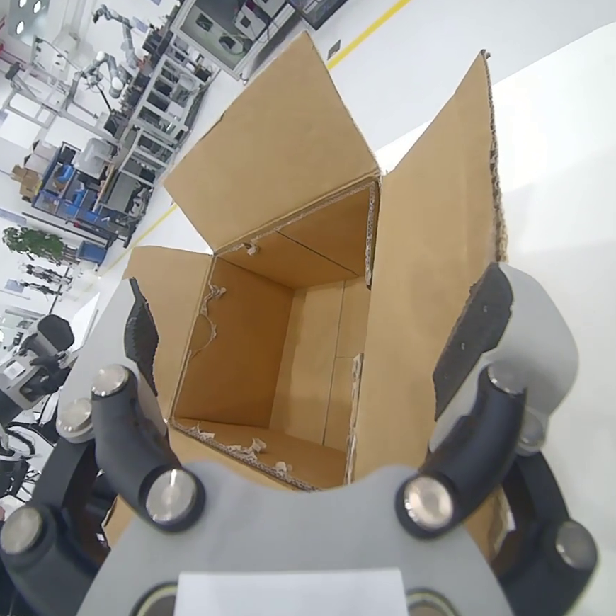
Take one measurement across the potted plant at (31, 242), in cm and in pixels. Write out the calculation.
True size ~ 92.0 cm
Edges: (3, 236), (64, 251)
Size in the image = sqrt((64 - 3)**2 + (251 - 236)**2) = 63 px
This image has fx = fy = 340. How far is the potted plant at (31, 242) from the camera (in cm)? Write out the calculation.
Distance from the camera = focal length * true size / size in the image = 340 * 92.0 / 63 = 496.5 cm
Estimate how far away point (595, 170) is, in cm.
29.3
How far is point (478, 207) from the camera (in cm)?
14.8
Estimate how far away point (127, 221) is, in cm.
493.9
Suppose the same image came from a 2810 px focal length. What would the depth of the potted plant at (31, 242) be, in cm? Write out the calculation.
Distance from the camera = focal length * true size / size in the image = 2810 * 92.0 / 63 = 4103.5 cm
